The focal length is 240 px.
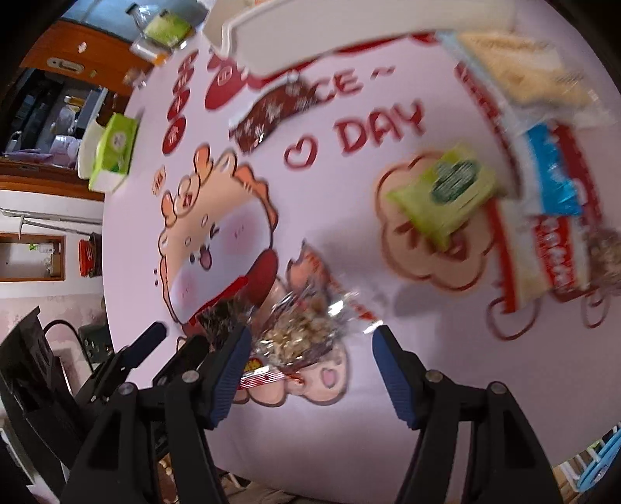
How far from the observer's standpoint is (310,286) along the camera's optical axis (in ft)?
0.473

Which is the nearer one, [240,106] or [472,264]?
[472,264]

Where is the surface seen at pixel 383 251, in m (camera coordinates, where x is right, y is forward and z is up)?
(0.046, 0.146, 0.010)

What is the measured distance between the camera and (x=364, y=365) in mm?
150

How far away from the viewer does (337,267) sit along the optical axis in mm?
159

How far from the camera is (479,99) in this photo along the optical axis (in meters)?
0.111

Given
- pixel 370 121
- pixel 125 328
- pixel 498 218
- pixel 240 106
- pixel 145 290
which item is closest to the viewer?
pixel 498 218

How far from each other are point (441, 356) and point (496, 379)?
50 millimetres

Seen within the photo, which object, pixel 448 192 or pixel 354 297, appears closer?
pixel 448 192

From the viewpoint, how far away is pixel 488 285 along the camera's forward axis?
0.386 feet

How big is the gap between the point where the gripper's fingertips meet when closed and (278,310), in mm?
29

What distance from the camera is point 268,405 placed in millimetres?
182

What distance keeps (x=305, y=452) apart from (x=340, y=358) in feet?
0.357

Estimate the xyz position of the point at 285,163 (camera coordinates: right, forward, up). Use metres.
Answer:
(-0.020, 0.175, 0.082)

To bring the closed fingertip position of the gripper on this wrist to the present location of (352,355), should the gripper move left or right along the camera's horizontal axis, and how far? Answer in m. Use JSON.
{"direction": "right", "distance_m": 0.027}

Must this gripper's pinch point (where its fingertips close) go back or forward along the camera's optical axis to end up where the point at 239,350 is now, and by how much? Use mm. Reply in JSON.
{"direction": "back", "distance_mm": 28}

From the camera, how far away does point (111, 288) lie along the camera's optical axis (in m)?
0.330

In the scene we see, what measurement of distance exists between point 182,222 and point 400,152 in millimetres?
219

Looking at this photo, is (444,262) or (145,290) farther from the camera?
(145,290)

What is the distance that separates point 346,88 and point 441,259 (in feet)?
0.503

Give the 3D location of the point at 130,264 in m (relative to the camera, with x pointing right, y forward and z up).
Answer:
(-0.274, 0.285, 0.003)

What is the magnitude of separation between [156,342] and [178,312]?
0.176 feet

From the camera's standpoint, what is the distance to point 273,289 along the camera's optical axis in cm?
17.8

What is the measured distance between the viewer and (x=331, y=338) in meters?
0.140

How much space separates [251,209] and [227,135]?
0.308ft

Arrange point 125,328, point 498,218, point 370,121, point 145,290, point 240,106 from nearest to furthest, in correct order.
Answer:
1. point 498,218
2. point 370,121
3. point 240,106
4. point 145,290
5. point 125,328

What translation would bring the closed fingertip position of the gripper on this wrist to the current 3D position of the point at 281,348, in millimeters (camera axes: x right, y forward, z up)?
(-19, 12, -15)
